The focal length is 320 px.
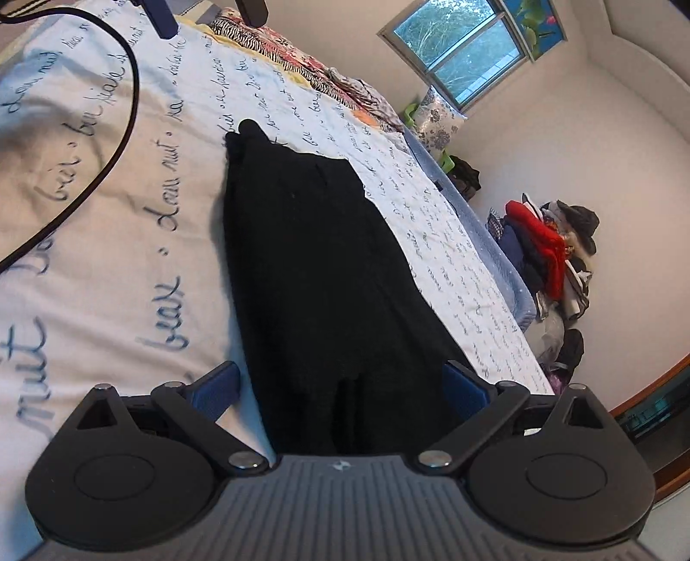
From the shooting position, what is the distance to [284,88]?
0.48 metres

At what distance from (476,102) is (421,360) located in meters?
3.04

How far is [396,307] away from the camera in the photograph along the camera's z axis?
0.917 ft

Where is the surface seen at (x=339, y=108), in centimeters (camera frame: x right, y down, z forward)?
(-0.8, -46.8, 73.9)

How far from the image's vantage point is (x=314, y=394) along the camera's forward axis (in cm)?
16.1

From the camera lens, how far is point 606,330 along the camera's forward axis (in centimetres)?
179.4

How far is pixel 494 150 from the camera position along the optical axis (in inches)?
106.34

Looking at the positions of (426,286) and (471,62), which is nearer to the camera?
(426,286)

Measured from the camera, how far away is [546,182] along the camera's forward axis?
230.6cm

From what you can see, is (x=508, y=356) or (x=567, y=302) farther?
(x=567, y=302)

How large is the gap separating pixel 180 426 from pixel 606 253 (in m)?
2.78

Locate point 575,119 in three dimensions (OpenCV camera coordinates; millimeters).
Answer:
(2188, -1607, 2124)

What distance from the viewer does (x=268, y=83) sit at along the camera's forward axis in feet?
1.49

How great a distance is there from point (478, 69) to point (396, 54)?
0.86m

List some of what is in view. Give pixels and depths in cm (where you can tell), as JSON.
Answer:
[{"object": "light blue bed sheet", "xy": [108, 225], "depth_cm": 13.0}, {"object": "black cable", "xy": [136, 99]}]

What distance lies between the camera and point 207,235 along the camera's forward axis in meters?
0.18

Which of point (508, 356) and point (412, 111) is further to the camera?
point (412, 111)

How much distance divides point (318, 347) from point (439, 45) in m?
2.78
